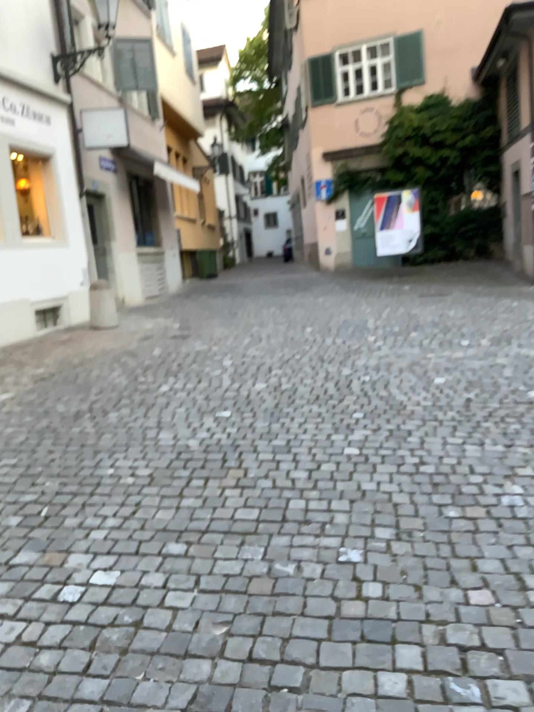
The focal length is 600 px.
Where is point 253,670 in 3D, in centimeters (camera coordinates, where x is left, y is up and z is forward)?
(4, -95, 177)

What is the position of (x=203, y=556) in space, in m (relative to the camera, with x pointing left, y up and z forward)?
(0.25, -0.83, 2.38)

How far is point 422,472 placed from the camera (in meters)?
3.06

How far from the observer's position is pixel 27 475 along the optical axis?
3.24 metres

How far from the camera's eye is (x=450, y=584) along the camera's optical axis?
214cm

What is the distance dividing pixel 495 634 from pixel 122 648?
117 centimetres

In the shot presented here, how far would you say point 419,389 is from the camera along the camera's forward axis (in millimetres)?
4453

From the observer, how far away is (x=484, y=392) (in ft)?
14.1

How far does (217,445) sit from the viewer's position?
139 inches

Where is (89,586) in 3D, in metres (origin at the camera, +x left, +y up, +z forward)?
(0.65, -0.88, 2.22)

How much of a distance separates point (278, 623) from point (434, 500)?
1103 mm

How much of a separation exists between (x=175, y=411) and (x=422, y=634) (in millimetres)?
2614

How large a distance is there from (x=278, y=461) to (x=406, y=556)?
3.51 ft

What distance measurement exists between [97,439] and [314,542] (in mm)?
1800

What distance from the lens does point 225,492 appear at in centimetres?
293

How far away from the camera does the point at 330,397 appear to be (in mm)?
4355

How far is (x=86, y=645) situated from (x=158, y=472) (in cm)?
131

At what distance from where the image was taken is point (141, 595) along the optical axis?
2152mm
